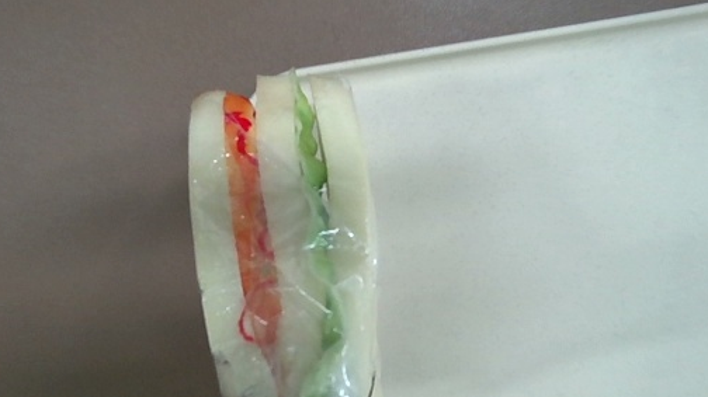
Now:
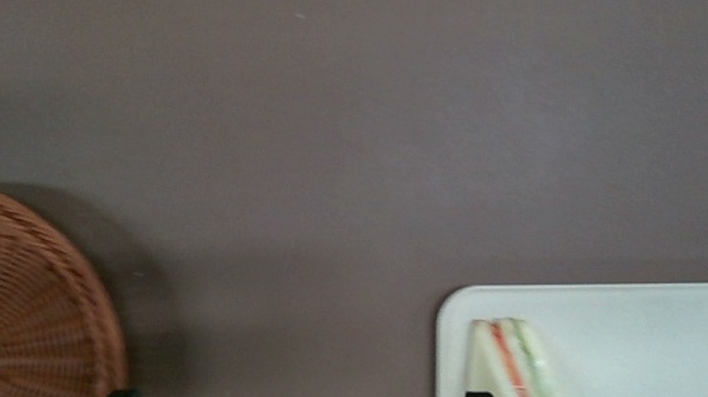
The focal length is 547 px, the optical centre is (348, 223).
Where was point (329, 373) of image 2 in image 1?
[94, 267]
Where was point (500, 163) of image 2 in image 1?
out of view
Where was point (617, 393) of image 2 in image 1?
[592, 245]
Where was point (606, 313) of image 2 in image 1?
[555, 97]
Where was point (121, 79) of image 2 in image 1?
out of view
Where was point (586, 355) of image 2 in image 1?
[524, 183]
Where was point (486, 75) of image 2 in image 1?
out of view
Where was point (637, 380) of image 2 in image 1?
[628, 217]
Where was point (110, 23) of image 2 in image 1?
out of view
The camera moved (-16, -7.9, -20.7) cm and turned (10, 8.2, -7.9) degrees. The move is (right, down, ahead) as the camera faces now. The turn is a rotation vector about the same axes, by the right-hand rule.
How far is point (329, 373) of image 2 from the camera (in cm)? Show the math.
Match in image 1: (94, 267)
Lens distortion: small
Corrected for the turn = (94, 267) rotated by (-10, -8.2, 7.9) degrees = (-28, 328)
Parallax in x = -28 - 329 = -357 px
Pixels from centre = -28 - 348 = -376 px
Depth = (focal length * move right - pixels from centre * move ahead) / parallax = (547 * (-16) - (-376) * (-20.7)) / (-357) = (-8752 - 7783.2) / (-357) = -16535.2 / (-357) = 46.3 cm
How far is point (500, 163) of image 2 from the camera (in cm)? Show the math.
Match in image 1: out of view, so can't triangulate
Depth by eye: about 45.6 cm
